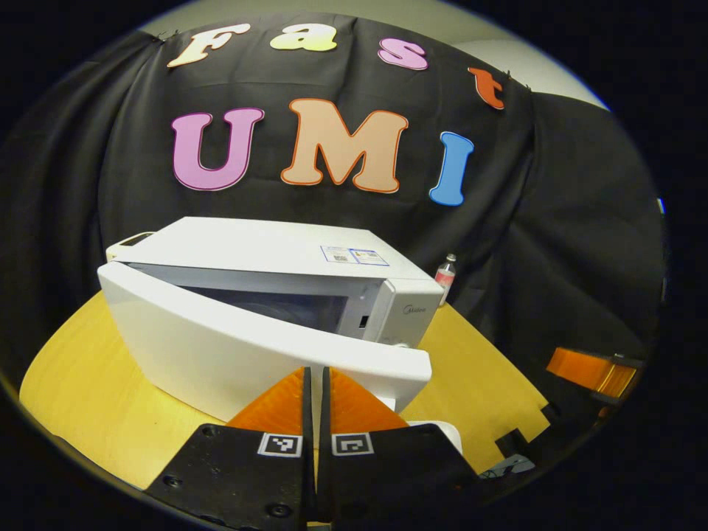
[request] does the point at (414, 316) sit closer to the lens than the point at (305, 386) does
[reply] no
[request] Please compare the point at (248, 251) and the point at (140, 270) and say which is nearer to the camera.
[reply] the point at (140, 270)
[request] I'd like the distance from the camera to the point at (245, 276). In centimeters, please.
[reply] 22.6 centimetres
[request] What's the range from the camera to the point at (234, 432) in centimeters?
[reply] 5.8 centimetres
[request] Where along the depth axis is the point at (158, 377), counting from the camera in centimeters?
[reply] 19.3 centimetres
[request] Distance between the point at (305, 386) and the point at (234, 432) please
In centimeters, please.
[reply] 5.4 centimetres
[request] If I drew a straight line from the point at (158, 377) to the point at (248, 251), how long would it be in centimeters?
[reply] 23.8 centimetres
